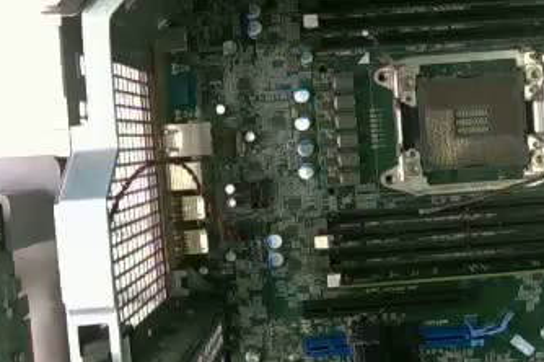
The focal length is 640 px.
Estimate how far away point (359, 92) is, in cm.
34.9
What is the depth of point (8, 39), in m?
0.364
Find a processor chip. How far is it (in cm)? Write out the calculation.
Position in the image: (471, 114)
Edges: (418, 124), (526, 116)
Size in the image = sqrt((526 - 418)^2 + (124 - 116)^2) = 108 px
Physical size ≈ 5.9 cm
Depth = focal length * physical size / size in the image = 640 * 5.9 / 108 = 35.0 cm
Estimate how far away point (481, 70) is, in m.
0.350
